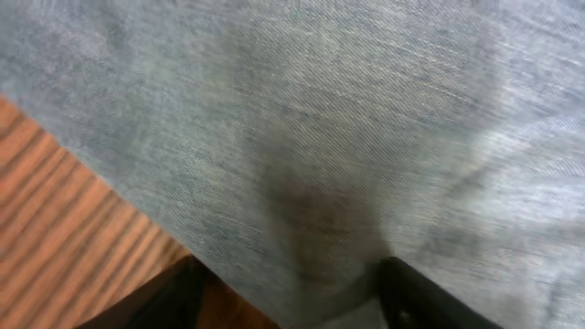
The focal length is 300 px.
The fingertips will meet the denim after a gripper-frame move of 1 cm to the right, 4 cm up and 2 cm forward.
